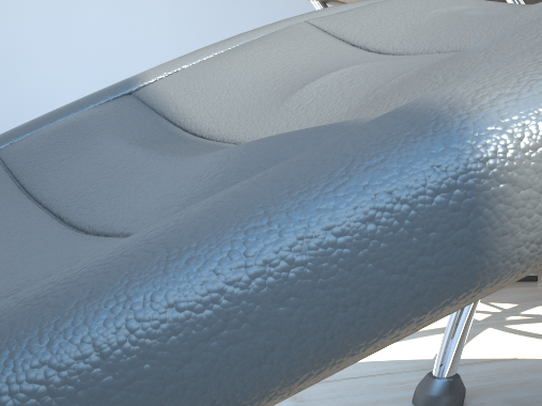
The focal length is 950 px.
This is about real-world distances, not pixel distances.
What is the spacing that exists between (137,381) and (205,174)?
5.3 inches

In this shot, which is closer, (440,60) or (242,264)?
(242,264)

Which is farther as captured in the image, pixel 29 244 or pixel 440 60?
pixel 440 60

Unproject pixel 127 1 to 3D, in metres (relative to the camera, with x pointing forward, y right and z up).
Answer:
(6.00, -0.91, 1.28)

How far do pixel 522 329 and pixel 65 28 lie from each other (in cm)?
461

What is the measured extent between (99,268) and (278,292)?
0.06m

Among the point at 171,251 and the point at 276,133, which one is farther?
the point at 276,133

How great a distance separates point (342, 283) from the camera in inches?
10.5

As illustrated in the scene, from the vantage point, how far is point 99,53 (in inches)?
235

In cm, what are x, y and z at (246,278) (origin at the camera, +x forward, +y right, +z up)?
(26, -1, -2)

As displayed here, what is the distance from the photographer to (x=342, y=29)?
825 millimetres

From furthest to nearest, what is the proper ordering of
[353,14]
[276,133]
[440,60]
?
[353,14]
[276,133]
[440,60]

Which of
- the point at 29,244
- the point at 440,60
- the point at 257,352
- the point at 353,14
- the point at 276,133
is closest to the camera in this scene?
the point at 257,352

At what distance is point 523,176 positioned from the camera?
28cm

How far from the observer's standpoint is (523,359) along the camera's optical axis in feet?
5.31

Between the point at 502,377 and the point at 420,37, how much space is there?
0.93m

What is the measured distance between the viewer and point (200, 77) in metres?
0.78

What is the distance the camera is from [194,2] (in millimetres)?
6153

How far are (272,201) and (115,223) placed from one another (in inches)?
5.3

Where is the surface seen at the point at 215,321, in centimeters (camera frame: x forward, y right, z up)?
(26, -2, -3)

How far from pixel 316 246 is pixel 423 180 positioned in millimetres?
38

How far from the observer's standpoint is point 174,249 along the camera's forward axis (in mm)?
272

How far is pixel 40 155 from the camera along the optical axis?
0.70 meters
